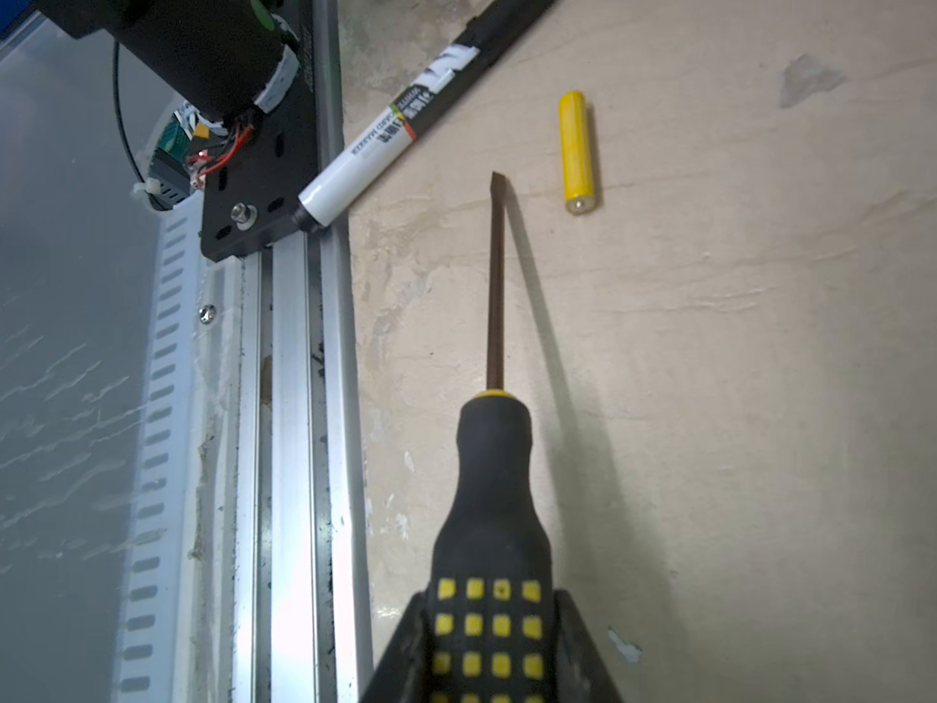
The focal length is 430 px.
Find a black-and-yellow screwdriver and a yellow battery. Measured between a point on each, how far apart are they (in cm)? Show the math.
Black-and-yellow screwdriver: at (489, 687), depth ≈ 6.9 cm
Yellow battery: at (574, 120), depth ≈ 15.7 cm
Offset across the image ≈ 13.7 cm
Depth offset = 15.7 - 6.9 = 8.8 cm
Straight-line distance = √(offset across the image² + depth offset²) = √(13.7² + 8.8²) = 16.3 cm
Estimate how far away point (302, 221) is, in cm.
19.6
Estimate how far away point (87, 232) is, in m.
0.30
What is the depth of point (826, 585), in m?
0.10
